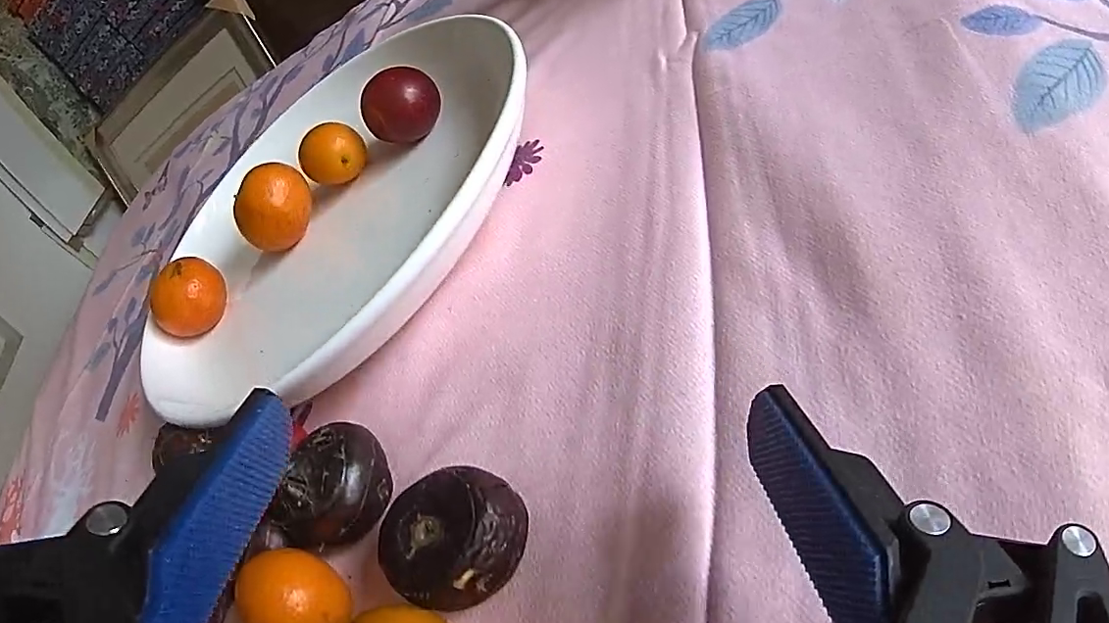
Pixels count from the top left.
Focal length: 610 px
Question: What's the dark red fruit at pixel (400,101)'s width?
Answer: 1.6 inches

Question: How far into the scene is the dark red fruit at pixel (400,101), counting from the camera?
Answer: 11.3 inches

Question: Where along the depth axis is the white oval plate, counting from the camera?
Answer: 10.2 inches

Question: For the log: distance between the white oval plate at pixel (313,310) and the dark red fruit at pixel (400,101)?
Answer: 4.3 inches

